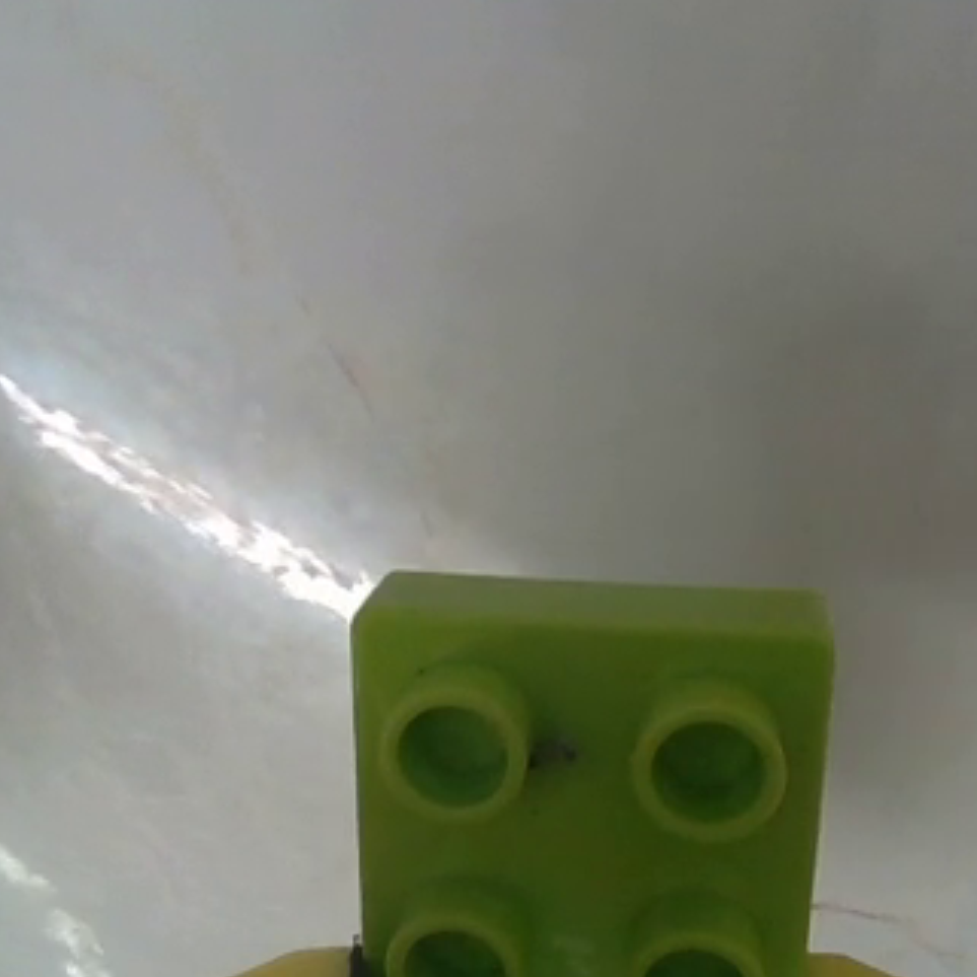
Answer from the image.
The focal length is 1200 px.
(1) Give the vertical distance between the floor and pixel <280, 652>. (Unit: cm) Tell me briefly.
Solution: Its height is 0.0 centimetres.
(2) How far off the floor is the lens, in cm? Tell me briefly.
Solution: The camera is at 11.3 centimetres.
